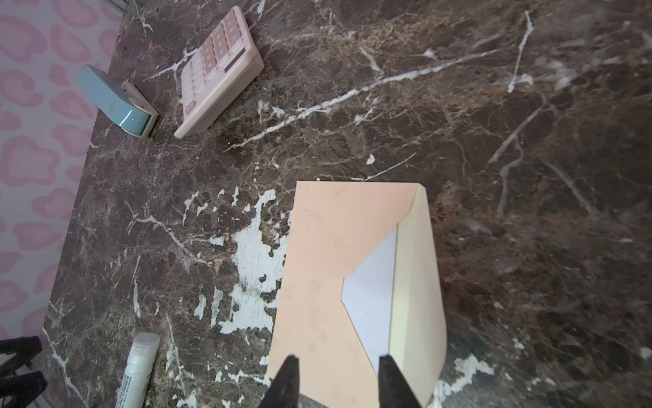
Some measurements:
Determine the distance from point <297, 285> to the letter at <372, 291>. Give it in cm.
6.9 cm
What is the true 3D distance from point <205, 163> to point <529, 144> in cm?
32.1 cm
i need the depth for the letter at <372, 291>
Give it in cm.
18.6 cm
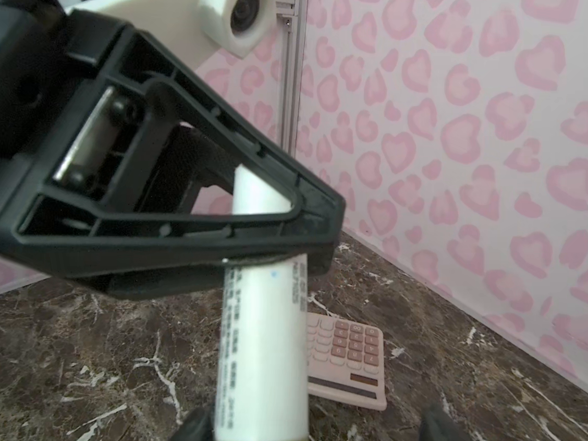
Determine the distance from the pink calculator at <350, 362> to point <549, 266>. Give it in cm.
32.0 cm
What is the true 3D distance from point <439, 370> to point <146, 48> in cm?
50.4 cm
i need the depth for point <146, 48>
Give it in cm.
10.2 cm
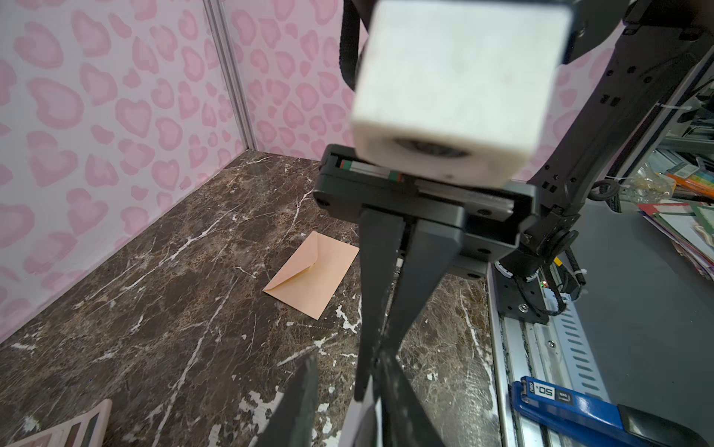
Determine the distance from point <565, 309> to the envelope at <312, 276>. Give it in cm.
41.8 cm
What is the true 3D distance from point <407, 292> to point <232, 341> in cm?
36.1 cm
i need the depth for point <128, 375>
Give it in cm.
34.2 cm
